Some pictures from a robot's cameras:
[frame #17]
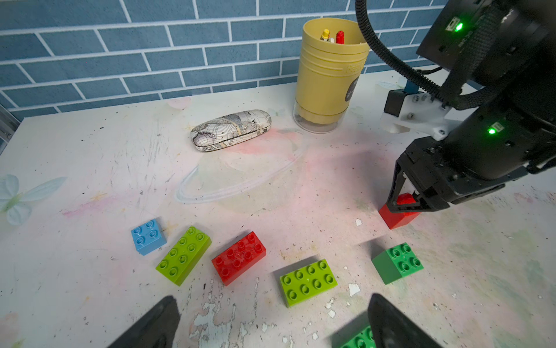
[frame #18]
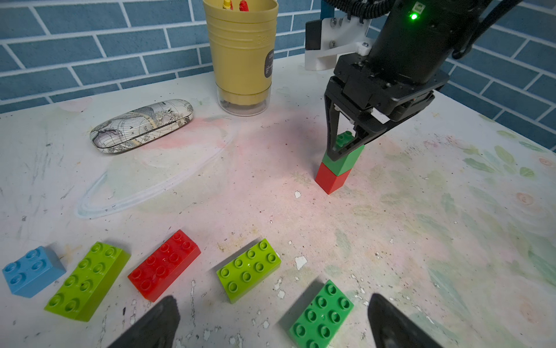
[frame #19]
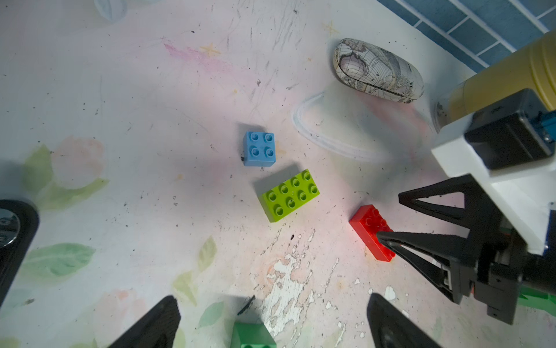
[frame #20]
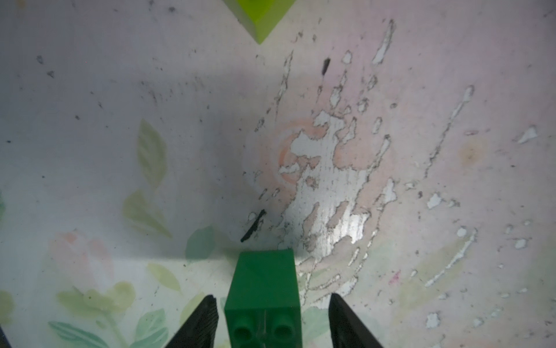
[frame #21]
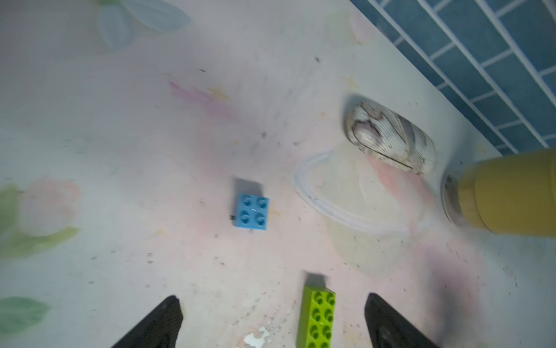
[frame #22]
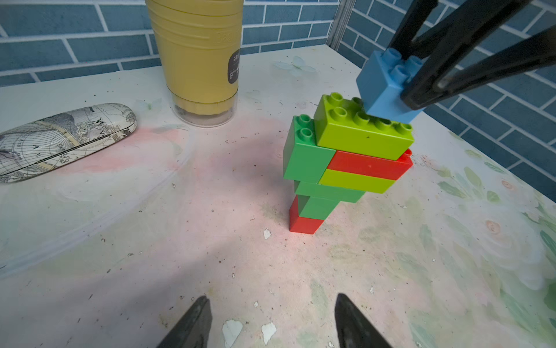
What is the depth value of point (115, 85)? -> 340 millimetres.
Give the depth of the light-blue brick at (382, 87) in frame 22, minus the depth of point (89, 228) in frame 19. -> -70 millimetres.
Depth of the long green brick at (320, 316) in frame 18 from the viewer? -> 187 millimetres.
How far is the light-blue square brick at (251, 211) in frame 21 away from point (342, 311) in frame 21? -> 172 millimetres.
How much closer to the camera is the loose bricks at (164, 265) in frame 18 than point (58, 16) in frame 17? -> 127 millimetres.
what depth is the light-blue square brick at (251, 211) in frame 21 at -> 202 millimetres.
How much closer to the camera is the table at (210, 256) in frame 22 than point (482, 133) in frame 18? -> 210 millimetres.
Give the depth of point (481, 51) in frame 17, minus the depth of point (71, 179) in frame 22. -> -121 millimetres.
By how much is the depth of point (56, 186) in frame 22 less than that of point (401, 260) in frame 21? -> 63 millimetres.
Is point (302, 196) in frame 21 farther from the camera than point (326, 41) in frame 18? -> Yes.
